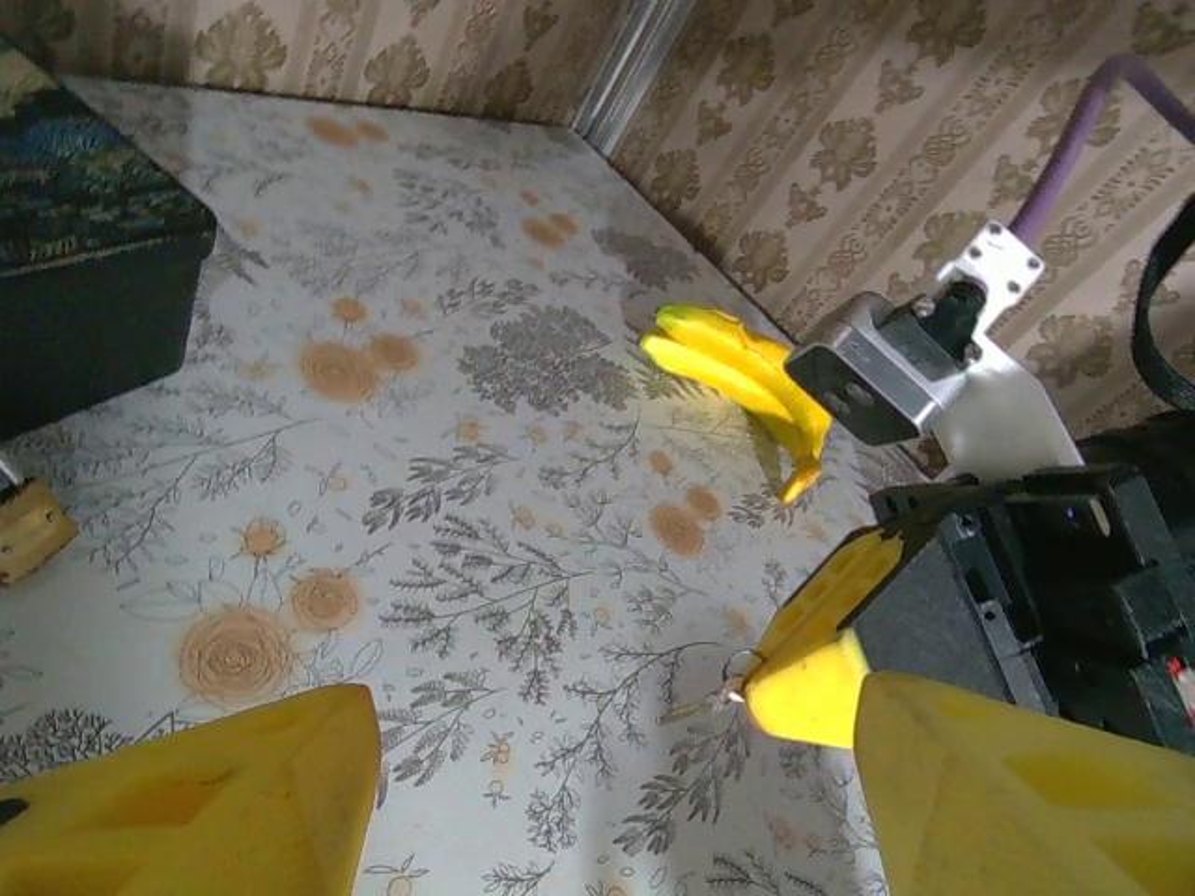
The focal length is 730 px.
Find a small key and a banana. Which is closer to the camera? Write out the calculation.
Small key: pixel (682, 714), depth ≈ 35.6 cm
Banana: pixel (706, 346), depth ≈ 55.2 cm
Compare the depths: 35.6 < 55.2
Answer: small key
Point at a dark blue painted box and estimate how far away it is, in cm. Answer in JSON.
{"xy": [105, 241], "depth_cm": 26.2}
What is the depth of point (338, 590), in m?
0.314
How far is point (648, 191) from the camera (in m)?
0.865
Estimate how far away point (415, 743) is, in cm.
28.9
